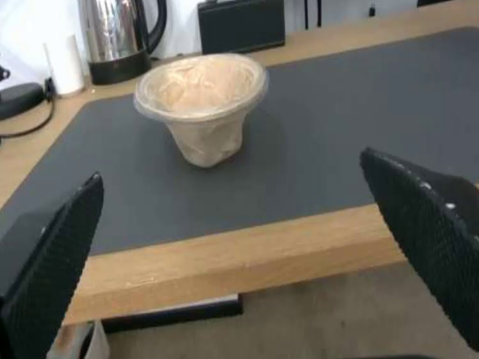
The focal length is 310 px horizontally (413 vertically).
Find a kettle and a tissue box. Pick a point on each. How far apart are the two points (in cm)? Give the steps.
Kettle: pixel (120, 43), depth ≈ 70.8 cm
Tissue box: pixel (246, 24), depth ≈ 72.6 cm
Gap in the image plane ≈ 29.3 cm
Depth gap = 72.6 − 70.8 = 1.8 cm
Distance = √(gap in the image plane² + depth gap²) = √(29.3² + 1.8²) = 29.4 cm
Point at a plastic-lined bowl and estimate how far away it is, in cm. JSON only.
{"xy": [203, 96], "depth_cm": 43.1}
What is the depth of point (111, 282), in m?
0.24
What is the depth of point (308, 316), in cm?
120.9
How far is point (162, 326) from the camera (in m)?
1.27
